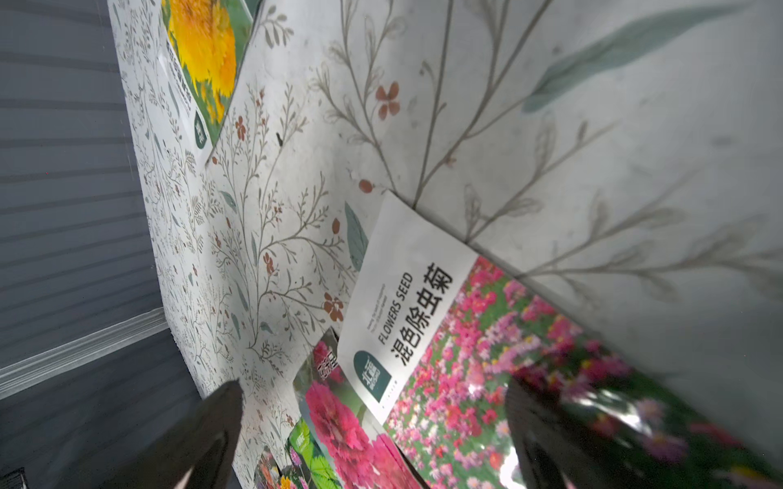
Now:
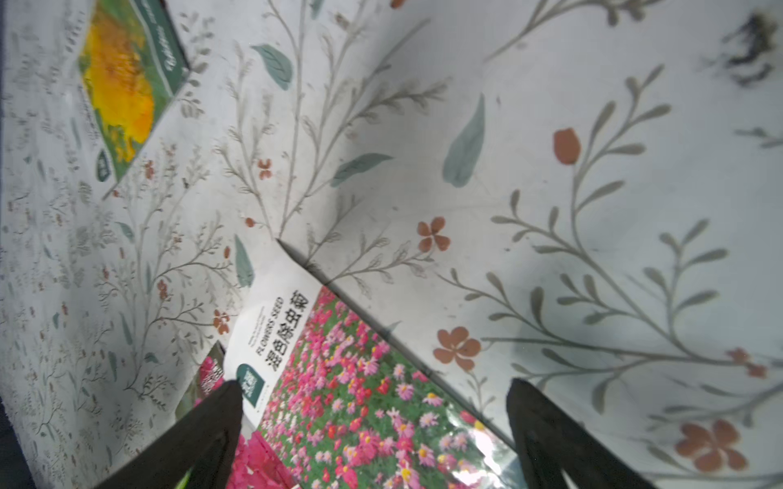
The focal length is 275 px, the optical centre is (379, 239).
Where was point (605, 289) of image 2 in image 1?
out of view
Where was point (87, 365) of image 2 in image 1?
[217, 320]
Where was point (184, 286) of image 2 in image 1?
[289, 262]
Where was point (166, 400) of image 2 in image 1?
[283, 369]
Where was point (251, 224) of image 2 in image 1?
[368, 188]
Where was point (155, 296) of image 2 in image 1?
[262, 269]
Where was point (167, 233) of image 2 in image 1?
[266, 202]
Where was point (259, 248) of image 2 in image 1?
[379, 221]
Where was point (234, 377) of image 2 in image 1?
[351, 366]
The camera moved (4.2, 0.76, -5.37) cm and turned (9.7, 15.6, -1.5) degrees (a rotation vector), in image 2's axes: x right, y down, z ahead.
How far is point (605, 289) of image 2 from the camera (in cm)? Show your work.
Same point in image 1: out of view, so can't triangulate
Depth ≈ 9.3 cm
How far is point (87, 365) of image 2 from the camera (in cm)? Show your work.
Same point in image 1: (217, 320)
Lens distortion: small, but non-square pixels can throw off triangulation
Depth ≈ 32.7 cm
